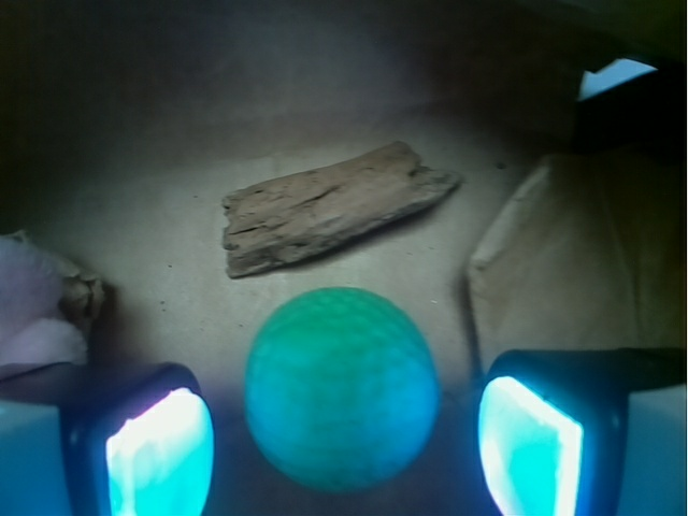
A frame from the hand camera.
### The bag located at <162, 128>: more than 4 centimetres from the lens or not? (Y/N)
Y

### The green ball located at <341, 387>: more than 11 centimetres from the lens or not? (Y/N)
N

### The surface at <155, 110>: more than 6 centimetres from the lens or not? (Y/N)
Y

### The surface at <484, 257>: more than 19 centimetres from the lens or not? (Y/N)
N

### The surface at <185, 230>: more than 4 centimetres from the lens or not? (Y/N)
Y

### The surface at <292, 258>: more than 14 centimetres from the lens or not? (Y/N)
N

